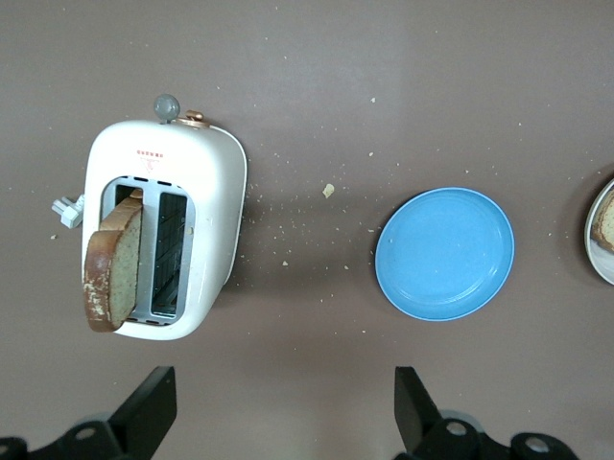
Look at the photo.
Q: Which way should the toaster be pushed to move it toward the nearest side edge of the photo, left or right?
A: Left
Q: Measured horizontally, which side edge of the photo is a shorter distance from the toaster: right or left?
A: Left
